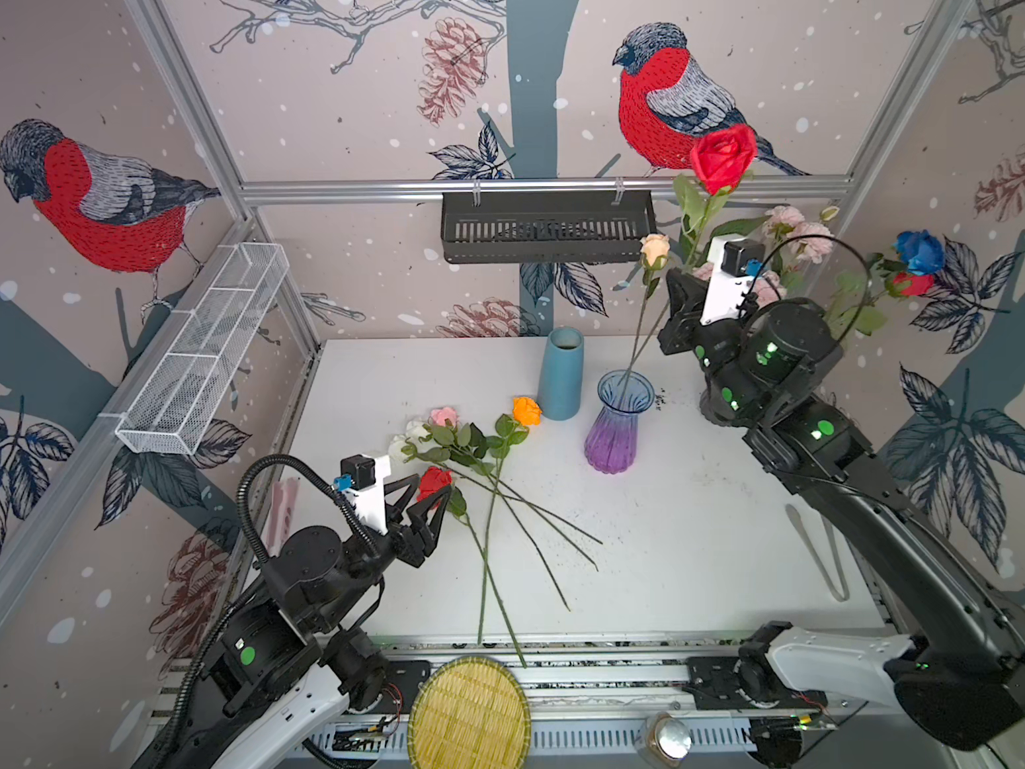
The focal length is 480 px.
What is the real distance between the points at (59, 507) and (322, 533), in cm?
34.5
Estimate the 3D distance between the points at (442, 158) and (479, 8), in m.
0.25
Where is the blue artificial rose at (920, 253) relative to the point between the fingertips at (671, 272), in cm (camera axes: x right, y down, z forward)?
41.7, -5.7, 11.9
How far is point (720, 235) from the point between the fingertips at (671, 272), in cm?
11.0
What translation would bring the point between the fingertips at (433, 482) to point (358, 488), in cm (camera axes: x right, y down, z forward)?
-6.2, -1.7, -11.7
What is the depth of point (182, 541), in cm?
81.6
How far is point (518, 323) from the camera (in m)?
1.26
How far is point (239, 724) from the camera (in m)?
0.46
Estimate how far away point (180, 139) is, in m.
0.85
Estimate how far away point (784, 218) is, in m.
0.92
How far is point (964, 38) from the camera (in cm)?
74.0
